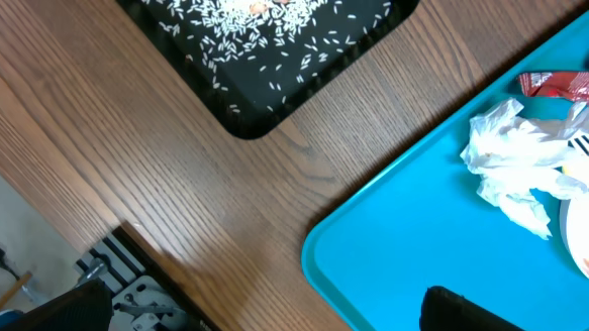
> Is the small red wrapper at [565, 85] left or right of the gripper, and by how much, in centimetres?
25.4 centimetres to the right
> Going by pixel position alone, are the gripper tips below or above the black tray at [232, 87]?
Below
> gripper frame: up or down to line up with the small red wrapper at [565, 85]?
Up
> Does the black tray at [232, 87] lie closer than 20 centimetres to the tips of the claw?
No
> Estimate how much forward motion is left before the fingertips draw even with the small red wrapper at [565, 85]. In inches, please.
8.5 inches
